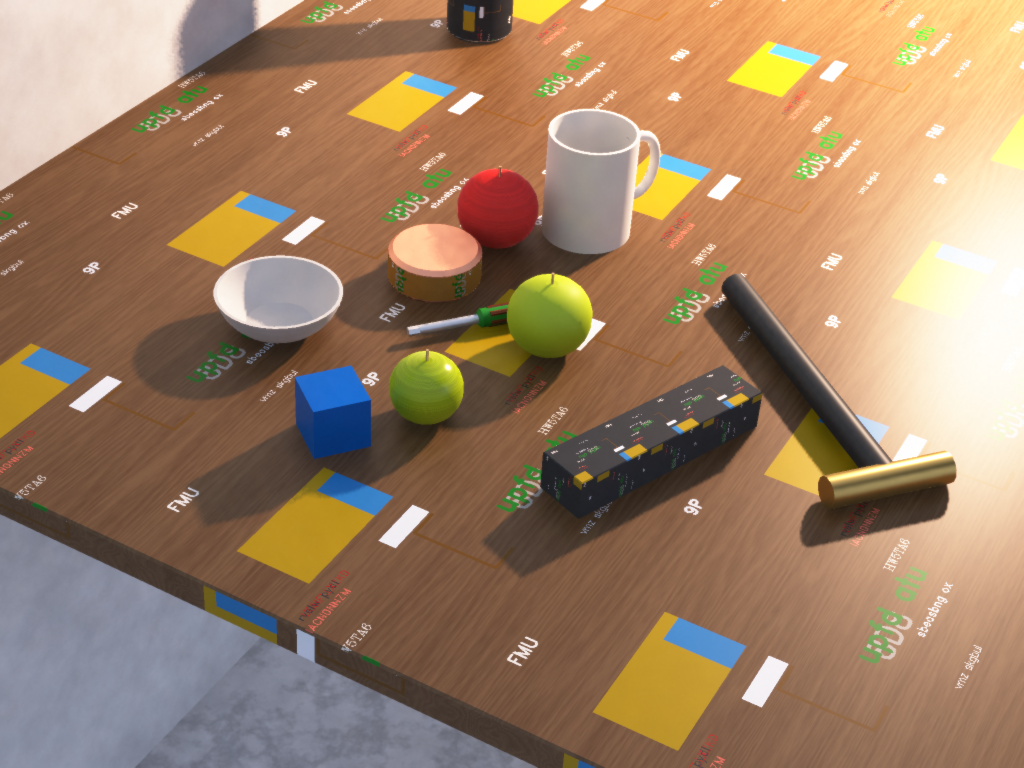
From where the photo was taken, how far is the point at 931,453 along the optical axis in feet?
4.761

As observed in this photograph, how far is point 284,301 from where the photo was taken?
160.4cm

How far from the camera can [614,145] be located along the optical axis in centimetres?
171.4

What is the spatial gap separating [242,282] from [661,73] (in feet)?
2.041

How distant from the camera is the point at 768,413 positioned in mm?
1521

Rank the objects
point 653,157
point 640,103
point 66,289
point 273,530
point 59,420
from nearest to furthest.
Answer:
point 273,530
point 59,420
point 66,289
point 653,157
point 640,103

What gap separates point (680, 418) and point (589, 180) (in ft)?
0.987

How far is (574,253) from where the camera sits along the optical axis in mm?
1699

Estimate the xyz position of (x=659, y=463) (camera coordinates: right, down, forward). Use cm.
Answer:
(11.7, 6.3, 143.6)

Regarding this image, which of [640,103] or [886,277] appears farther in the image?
[640,103]

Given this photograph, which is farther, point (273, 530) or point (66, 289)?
point (66, 289)

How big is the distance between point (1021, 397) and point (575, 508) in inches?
16.87

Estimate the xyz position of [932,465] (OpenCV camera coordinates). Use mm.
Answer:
(334, 65, 1438)

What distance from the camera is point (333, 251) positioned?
5.512 feet

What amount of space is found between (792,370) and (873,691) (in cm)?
35.0

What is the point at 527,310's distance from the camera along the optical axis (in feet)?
5.007

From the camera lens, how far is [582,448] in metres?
1.412
